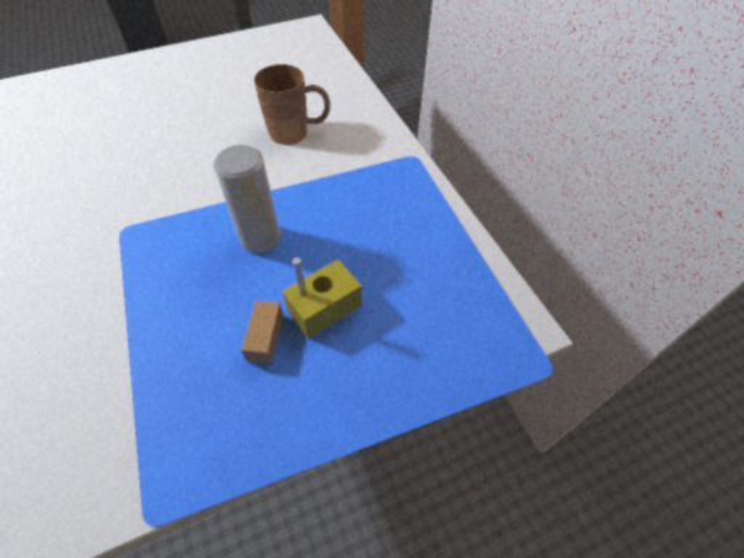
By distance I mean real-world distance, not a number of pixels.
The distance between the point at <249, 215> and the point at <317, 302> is 5.2in.
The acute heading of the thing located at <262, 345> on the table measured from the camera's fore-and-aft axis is 5 degrees.
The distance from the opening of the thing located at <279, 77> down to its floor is 3.5in.
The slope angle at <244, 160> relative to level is 0 degrees.
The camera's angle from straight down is 35 degrees.
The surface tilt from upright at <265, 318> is 90 degrees.
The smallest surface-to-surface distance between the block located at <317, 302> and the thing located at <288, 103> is 10.4in.
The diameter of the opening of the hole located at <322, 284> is 0.9in.
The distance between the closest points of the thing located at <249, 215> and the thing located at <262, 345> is 3.4in.
